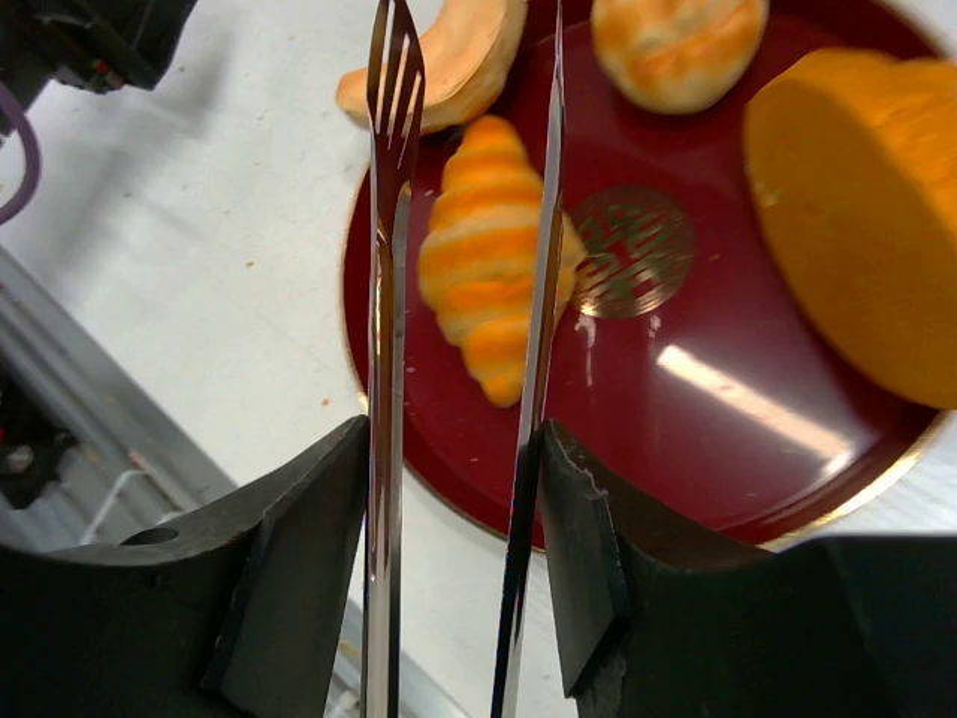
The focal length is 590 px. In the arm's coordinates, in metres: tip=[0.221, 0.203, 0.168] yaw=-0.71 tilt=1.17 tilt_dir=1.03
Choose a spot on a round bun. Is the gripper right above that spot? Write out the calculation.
Round bun: pixel (676, 45)
Going straight down, the gripper lands at: (579, 474)
Error right in the picture ≈ 0.061 m
Error up in the picture ≈ 0.183 m
Picture right, in the arm's axes = (cos(yaw), sin(yaw)) = (cos(-0.71), sin(-0.71)) = (0.758, -0.652)
Picture up, in the arm's axes = (-sin(yaw), cos(yaw)) = (0.652, 0.758)
Move = error right · picture right + error up · picture up = 0.061 · (0.758, -0.652) + 0.183 · (0.652, 0.758) = (0.166, 0.099) m
Target = tip + move = (0.221, 0.203) + (0.166, 0.099) = (0.387, 0.302) m
Length of the move = √(0.166² + 0.099²) = 0.193 m
Lined up (within 0.02 m)? 0.193 ≥ 0.02, so no
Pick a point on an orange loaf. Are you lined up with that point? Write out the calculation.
Orange loaf: pixel (860, 210)
Going straight down, the gripper lands at: (579, 474)
Error right in the picture ≈ 0.116 m
Error up in the picture ≈ 0.083 m
Picture right, in the arm's axes = (cos(yaw), sin(yaw)) = (cos(-0.71), sin(-0.71)) = (0.758, -0.652)
Picture up, in the arm's axes = (-sin(yaw), cos(yaw)) = (0.652, 0.758)
Move = error right · picture right + error up · picture up = 0.116 · (0.758, -0.652) + 0.083 · (0.652, 0.758) = (0.142, -0.013) m
Target = tip + move = (0.221, 0.203) + (0.142, -0.013) = (0.363, 0.190) m
Length of the move = √(0.142² + (-0.013)²) = 0.143 m
Lined up (within 0.02 m)? 0.143 ≥ 0.02, so no
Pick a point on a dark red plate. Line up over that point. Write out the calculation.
Dark red plate: pixel (718, 434)
Going straight down, the gripper lands at: (579, 474)
Error right in the picture ≈ 0.064 m
Error up in the picture ≈ 0.016 m
Picture right, in the arm's axes = (cos(yaw), sin(yaw)) = (cos(-0.71), sin(-0.71)) = (0.758, -0.652)
Picture up, in the arm's axes = (-sin(yaw), cos(yaw)) = (0.652, 0.758)
Move = error right · picture right + error up · picture up = 0.064 · (0.758, -0.652) + 0.016 · (0.652, 0.758) = (0.059, -0.030) m
Target = tip + move = (0.221, 0.203) + (0.059, -0.030) = (0.280, 0.173) m
Length of the move = √(0.059² + (-0.030)²) = 0.066 m
Lined up already (within 0.02 m)? 0.066 ≥ 0.02, so no
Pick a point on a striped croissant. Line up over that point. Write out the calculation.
Striped croissant: pixel (486, 275)
Going straight down, the gripper lands at: (579, 474)
Error right in the picture ≈ -0.030 m
Error up in the picture ≈ 0.087 m
Picture right, in the arm's axes = (cos(yaw), sin(yaw)) = (cos(-0.71), sin(-0.71)) = (0.758, -0.652)
Picture up, in the arm's axes = (-sin(yaw), cos(yaw)) = (0.652, 0.758)
Move = error right · picture right + error up · picture up = -0.030 · (0.758, -0.652) + 0.087 · (0.652, 0.758) = (0.034, 0.086) m
Target = tip + move = (0.221, 0.203) + (0.034, 0.086) = (0.255, 0.289) m
Length of the move = √(0.034² + 0.086²) = 0.092 m
Lined up already (within 0.02 m)? 0.092 ≥ 0.02, so no
